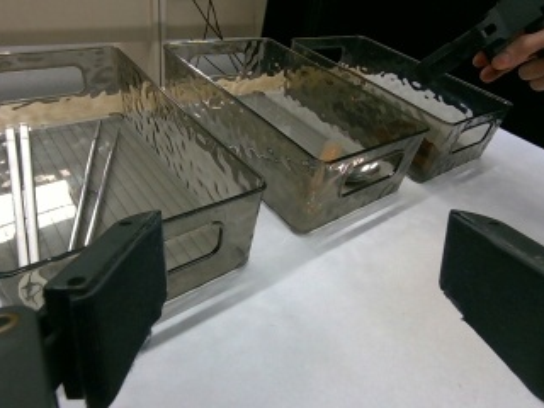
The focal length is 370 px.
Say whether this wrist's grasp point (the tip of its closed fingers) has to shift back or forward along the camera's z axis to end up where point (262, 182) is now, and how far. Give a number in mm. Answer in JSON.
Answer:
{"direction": "forward", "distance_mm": 126}

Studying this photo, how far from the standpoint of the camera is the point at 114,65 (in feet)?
1.253

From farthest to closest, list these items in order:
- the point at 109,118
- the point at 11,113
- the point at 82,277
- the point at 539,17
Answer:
the point at 109,118 > the point at 11,113 > the point at 539,17 > the point at 82,277

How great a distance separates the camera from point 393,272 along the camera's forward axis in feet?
0.994

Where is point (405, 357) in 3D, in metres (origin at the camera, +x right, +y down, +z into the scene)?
(0.089, 0.102, 0.243)

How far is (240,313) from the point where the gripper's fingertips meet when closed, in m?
0.155

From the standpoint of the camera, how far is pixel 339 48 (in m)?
0.586

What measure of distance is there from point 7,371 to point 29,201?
29.2 cm

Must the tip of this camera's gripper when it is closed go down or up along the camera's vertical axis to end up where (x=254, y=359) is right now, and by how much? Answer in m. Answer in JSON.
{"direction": "down", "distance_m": 0.088}

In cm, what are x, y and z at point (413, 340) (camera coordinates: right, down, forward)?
(9.9, 9.6, 25.5)

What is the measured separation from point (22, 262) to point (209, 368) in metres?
0.145

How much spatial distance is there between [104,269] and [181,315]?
18.9cm

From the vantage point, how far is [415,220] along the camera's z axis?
364mm

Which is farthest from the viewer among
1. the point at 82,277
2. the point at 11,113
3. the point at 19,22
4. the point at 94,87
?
the point at 19,22

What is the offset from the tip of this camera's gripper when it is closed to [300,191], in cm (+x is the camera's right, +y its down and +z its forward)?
(1.2, -1.8, 18.4)

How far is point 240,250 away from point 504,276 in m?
0.202

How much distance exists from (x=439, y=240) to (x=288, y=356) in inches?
7.73

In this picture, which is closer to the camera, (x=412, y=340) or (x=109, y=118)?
(x=412, y=340)

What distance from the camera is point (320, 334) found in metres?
0.247

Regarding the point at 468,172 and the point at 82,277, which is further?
the point at 468,172

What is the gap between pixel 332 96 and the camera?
43.8 centimetres

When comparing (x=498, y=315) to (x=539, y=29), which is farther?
(x=539, y=29)

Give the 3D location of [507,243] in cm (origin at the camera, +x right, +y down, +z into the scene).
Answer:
(5.1, 0.9, 7.9)

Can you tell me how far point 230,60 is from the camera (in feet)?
1.584

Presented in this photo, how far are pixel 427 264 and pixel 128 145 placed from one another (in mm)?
308

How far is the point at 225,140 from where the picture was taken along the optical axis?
1.195 ft

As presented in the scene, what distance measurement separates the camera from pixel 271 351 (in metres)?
0.232
